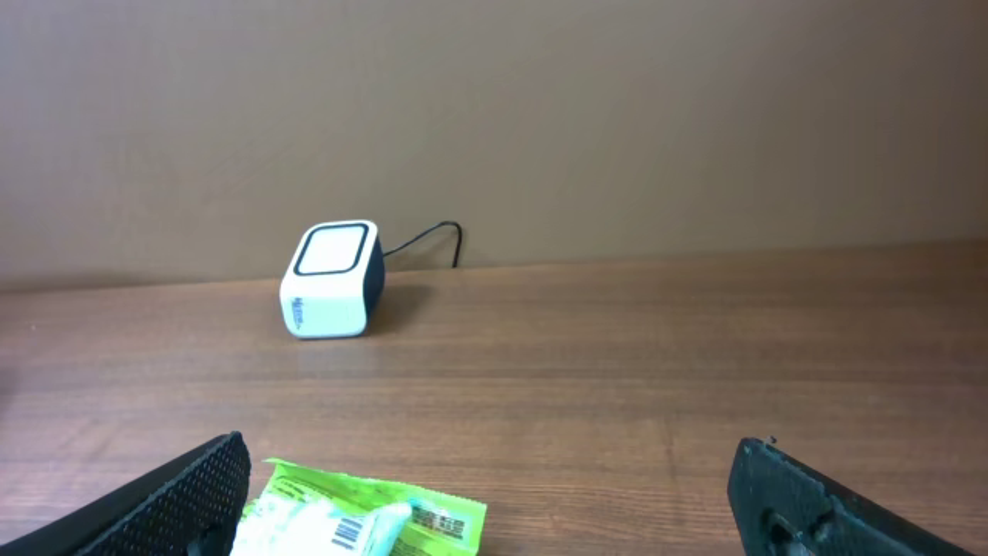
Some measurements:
[request] Gripper-to-green packet seen at (440, 533) alignment offset, please. No need to be exact.
[reply] 3cm left, 16cm down.
[request] How far is the white box-shaped scanner seen at (334, 277) from where the fingertips are? No need to be exact.
[reply] 44cm.
[request] How far forward is the green packet seen at (440, 533), measured from the fingertips along where the gripper points? No need to be exact.
[reply] 11cm.
